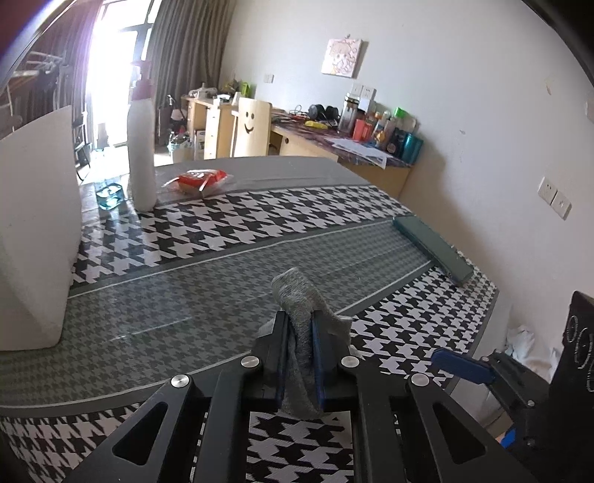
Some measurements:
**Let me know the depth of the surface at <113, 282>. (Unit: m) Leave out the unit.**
0.163

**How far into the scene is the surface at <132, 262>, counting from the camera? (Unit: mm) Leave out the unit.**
187

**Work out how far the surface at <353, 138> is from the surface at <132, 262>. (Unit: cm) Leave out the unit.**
113.4

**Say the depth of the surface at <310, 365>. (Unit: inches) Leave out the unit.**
4.3

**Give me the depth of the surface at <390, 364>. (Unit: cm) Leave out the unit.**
17.1

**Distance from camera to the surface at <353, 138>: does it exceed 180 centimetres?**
No.

